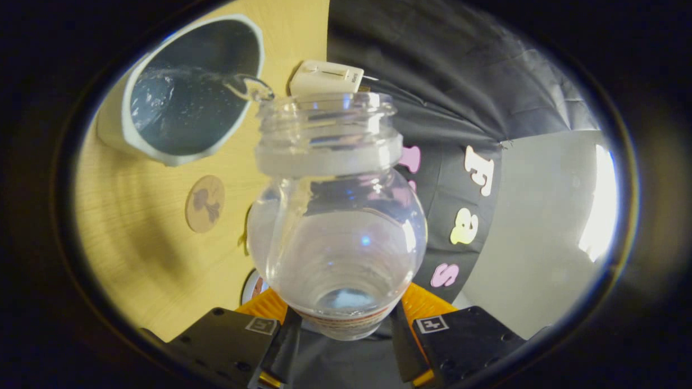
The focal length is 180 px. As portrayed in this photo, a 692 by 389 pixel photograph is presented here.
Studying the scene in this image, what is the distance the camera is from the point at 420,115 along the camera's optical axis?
91.7 cm

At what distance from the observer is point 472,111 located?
87.0 centimetres

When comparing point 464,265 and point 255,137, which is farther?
point 464,265

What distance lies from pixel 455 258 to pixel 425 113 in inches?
42.28

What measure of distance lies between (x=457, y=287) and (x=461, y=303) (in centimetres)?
51.7

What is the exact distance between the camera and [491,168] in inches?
41.06

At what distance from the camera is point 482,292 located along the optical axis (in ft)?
3.48

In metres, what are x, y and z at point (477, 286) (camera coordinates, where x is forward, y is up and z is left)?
(1.126, -0.930, -1.183)

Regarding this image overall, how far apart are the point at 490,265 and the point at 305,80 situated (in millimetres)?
1767

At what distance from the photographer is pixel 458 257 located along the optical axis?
3.275 feet

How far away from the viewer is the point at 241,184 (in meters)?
0.30

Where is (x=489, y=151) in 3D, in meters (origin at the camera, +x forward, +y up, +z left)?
(1.035, 0.386, -1.068)

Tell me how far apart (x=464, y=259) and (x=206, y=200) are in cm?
139.1

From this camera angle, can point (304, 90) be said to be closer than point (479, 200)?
Yes

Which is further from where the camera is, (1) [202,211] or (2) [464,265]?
(2) [464,265]

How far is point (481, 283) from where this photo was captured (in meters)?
1.10

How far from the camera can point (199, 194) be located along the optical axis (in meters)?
0.18
